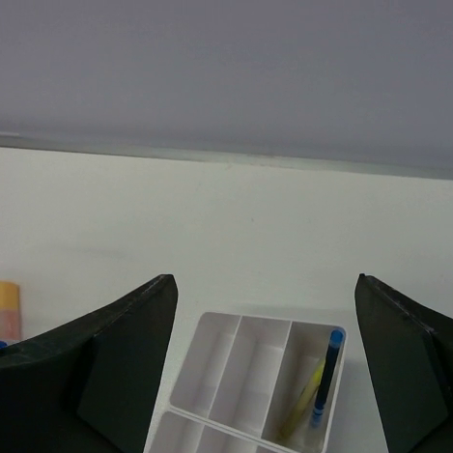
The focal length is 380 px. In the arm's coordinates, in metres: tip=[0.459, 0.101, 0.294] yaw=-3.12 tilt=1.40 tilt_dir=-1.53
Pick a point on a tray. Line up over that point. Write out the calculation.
Tray: at (210, 361)
Spot straight below the gripper: (300, 390)
Gap right in the picture ≈ -0.098 m
Gap up in the picture ≈ 0.033 m
Picture right, in the arm's axes = (cos(yaw), sin(yaw)) = (cos(-3.12), sin(-3.12)) = (-1.000, -0.022)
Picture up, in the arm's axes = (-sin(yaw), cos(yaw)) = (0.022, -1.000)
Move = gap right × picture right + gap up × picture up = -0.098 × (-1.000, -0.022) + 0.033 × (0.022, -1.000) = (0.099, -0.031) m
New position = tip + move = (0.459, 0.101) + (0.099, -0.031) = (0.558, 0.070) m
Length of the move = √(0.099² + (-0.031)²) = 0.104 m
Lined up to begin with (within 0.02 m)? 0.104 ≥ 0.02, so no
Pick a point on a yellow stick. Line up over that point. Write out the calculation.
Yellow stick: at (300, 405)
Spot straight below the gripper: (300, 390)
Gap right in the picture ≈ 0.000 m
Gap up in the picture ≈ -0.015 m
Picture right, in the arm's axes = (cos(yaw), sin(yaw)) = (cos(-3.12), sin(-3.12)) = (-1.000, -0.022)
Picture up, in the arm's axes = (-sin(yaw), cos(yaw)) = (0.022, -1.000)
Move = gap right × picture right + gap up × picture up = 0.000 × (-1.000, -0.022) + (-0.015) × (0.022, -1.000) = (0.000, 0.015) m
New position = tip + move = (0.459, 0.101) + (0.000, 0.015) = (0.459, 0.116) m
Length of the move = √(0.000² + 0.015²) = 0.015 m
Lined up to begin with (within 0.02 m)? 0.015 < 0.02, so yes
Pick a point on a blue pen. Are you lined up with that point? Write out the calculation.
Blue pen: at (326, 378)
Spot straight below the gripper: (300, 390)
Gap right in the picture ≈ 0.025 m
Gap up in the picture ≈ 0.001 m
Picture right, in the arm's axes = (cos(yaw), sin(yaw)) = (cos(-3.12), sin(-3.12)) = (-1.000, -0.022)
Picture up, in the arm's axes = (-sin(yaw), cos(yaw)) = (0.022, -1.000)
Move = gap right × picture right + gap up × picture up = 0.025 × (-1.000, -0.022) + 0.001 × (0.022, -1.000) = (-0.025, -0.002) m
New position = tip + move = (0.459, 0.101) + (-0.025, -0.002) = (0.434, 0.099) m
Length of the move = √((-0.025)² + (-0.002)²) = 0.025 m
Lined up (within 0.02 m)? 0.025 ≥ 0.02, so no
